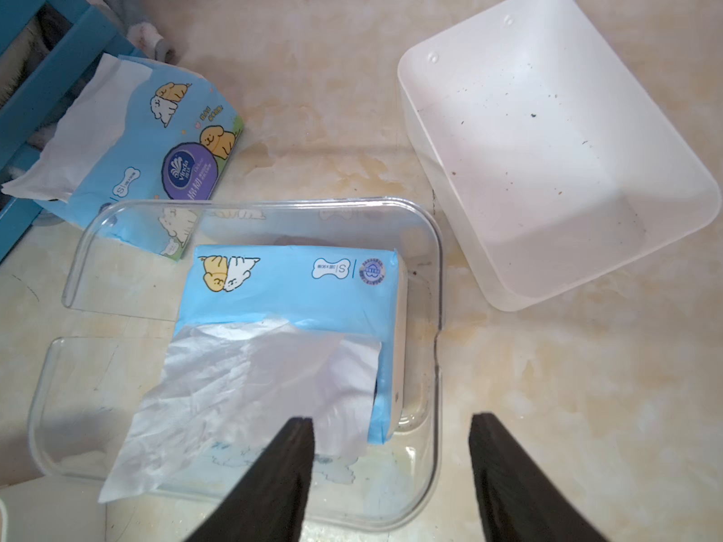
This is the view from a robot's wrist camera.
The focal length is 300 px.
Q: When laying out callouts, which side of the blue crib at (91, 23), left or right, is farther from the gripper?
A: left
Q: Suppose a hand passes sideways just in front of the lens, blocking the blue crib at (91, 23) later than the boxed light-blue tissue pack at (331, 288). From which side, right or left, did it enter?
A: right
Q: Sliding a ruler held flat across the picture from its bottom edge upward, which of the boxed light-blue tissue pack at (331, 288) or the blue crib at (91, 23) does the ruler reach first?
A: the boxed light-blue tissue pack
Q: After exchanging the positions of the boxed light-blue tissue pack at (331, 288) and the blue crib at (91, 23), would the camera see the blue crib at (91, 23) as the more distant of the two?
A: no
